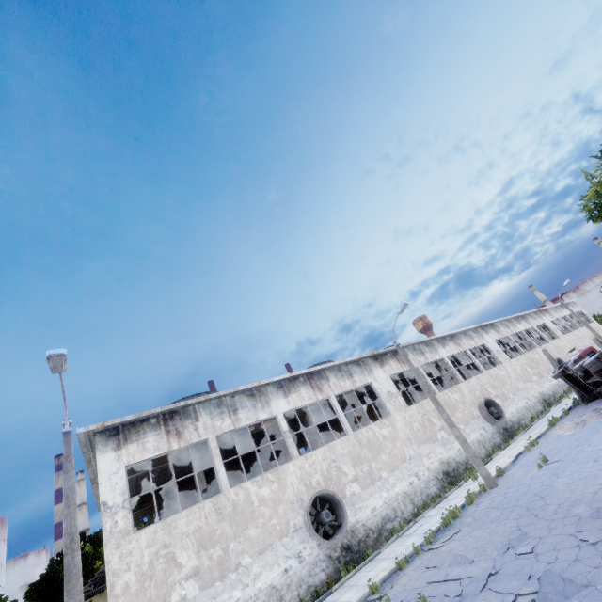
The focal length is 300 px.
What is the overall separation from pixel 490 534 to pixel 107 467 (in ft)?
50.1

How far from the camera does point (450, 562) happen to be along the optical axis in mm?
9922

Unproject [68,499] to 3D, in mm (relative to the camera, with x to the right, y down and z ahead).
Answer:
(-6780, 5794, 8766)

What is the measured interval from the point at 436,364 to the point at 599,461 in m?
20.0

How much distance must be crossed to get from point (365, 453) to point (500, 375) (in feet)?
64.3

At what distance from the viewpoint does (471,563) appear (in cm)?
923

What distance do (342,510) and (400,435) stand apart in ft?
23.1

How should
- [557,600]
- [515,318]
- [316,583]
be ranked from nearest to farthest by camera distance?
[557,600], [316,583], [515,318]

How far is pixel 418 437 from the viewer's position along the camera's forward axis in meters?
20.9

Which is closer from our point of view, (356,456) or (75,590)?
(75,590)

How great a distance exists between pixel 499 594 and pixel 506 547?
2.31m

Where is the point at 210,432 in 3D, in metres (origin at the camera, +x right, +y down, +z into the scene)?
(-4.74, 6.85, 15.72)

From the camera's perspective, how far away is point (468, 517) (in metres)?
13.0

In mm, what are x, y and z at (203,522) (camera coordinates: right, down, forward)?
(-4278, 9734, 13227)

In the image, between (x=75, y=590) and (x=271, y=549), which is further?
(x=271, y=549)

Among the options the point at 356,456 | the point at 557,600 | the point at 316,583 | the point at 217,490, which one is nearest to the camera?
the point at 557,600

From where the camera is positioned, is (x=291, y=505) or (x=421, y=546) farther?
(x=291, y=505)

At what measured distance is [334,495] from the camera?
610 inches

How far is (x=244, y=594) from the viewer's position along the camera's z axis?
12273mm

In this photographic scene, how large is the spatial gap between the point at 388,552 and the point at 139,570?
421 inches

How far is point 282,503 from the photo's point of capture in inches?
588

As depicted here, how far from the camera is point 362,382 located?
22094 millimetres

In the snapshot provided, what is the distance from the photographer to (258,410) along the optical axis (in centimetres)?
1752
